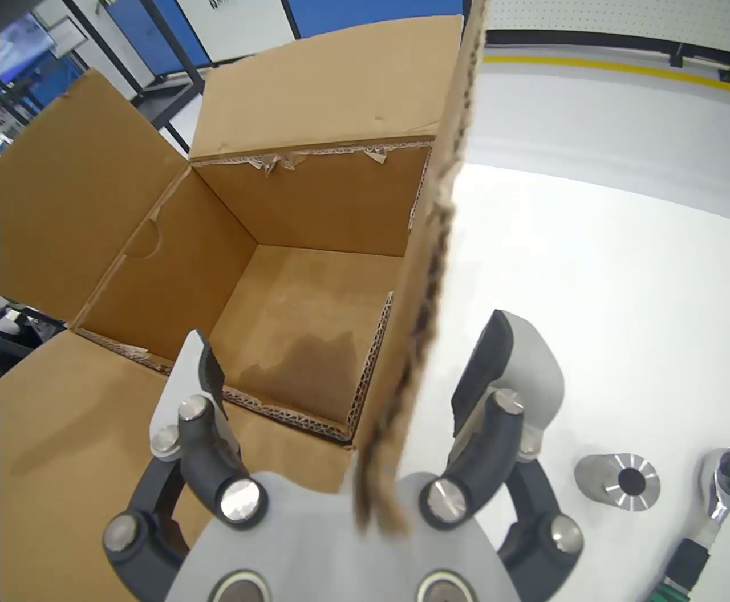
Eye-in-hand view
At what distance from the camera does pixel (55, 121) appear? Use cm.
Roughly 22.0 cm.

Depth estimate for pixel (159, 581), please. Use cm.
Roughly 6.1 cm.

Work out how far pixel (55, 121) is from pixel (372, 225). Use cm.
Roughly 31.4 cm.

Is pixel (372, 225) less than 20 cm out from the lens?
No.

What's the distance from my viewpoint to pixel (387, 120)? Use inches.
Roughly 9.7 in.

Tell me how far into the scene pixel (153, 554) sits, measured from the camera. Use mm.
Roughly 63 mm.

